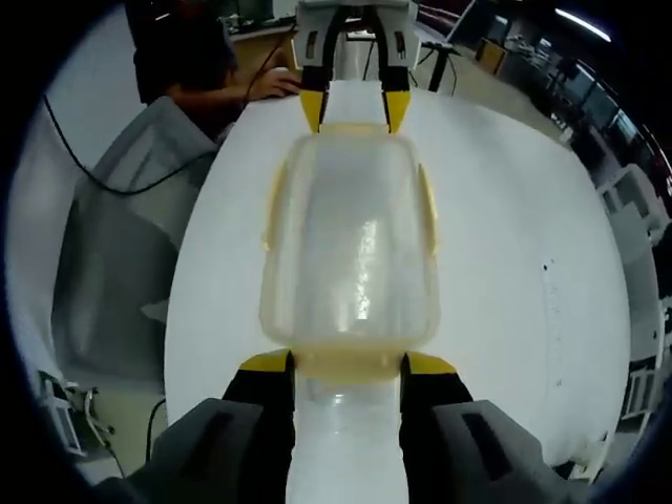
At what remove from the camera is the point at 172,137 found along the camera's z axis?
0.249m

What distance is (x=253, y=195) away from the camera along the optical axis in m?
0.295

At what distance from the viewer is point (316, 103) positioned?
0.156m

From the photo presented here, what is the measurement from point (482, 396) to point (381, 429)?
13.5 centimetres

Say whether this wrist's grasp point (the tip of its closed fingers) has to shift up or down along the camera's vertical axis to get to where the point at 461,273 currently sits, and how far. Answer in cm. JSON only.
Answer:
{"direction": "up", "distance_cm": 3.2}

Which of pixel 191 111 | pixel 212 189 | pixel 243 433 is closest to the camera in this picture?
pixel 243 433

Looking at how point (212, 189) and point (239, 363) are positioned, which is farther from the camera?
point (212, 189)

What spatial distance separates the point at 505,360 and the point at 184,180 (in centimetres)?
57.3

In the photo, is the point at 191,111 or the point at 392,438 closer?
the point at 392,438

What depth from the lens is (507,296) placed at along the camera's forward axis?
0.814 feet

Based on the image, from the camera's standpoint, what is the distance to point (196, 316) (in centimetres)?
22.9

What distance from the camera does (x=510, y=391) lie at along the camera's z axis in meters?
0.197

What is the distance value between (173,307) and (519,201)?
0.593 metres

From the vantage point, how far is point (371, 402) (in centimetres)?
20.2

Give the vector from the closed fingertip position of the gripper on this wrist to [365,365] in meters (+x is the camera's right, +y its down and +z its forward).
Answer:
(0.000, 0.006, -0.016)

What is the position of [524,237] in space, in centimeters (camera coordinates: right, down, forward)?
(30.2, -3.0, 28.5)

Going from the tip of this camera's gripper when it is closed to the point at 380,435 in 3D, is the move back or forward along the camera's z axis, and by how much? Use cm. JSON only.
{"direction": "forward", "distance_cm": 5.9}

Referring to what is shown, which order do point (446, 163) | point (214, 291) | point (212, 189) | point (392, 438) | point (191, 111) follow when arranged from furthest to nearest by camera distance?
1. point (191, 111)
2. point (446, 163)
3. point (212, 189)
4. point (214, 291)
5. point (392, 438)

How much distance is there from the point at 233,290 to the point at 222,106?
0.495 m

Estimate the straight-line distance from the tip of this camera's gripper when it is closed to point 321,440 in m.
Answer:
0.165

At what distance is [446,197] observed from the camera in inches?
11.93

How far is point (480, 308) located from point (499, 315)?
0.035m

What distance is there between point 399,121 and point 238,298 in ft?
0.835

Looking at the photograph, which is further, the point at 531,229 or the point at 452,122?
the point at 452,122

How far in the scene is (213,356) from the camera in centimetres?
21.2

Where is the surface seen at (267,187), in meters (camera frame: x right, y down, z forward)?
(-0.115, -0.100, 0.300)

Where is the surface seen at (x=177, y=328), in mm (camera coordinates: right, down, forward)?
(-222, 96, 221)
